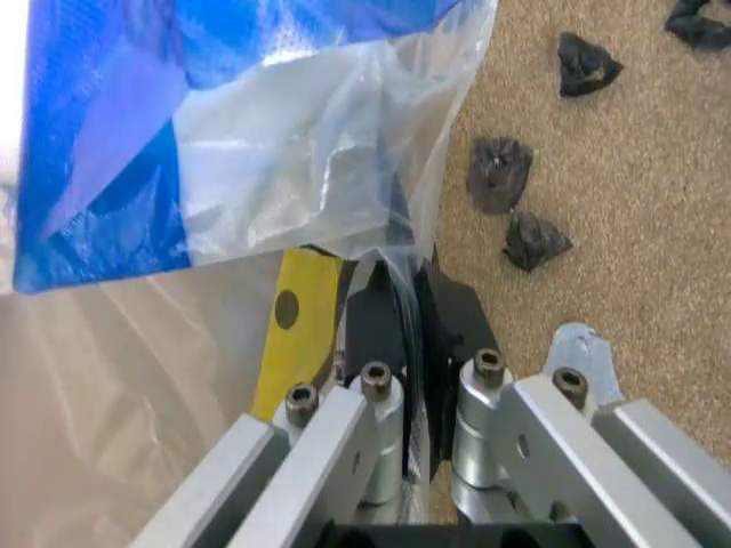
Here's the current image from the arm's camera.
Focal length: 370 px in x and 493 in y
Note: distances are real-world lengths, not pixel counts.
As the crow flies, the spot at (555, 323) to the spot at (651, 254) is 3 in.
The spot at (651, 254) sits 12 in from the camera.
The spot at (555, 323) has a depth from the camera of 13 in.
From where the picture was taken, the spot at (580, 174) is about 13 in away.
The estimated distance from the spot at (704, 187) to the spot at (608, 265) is 3 in.
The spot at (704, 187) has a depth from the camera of 12 in.
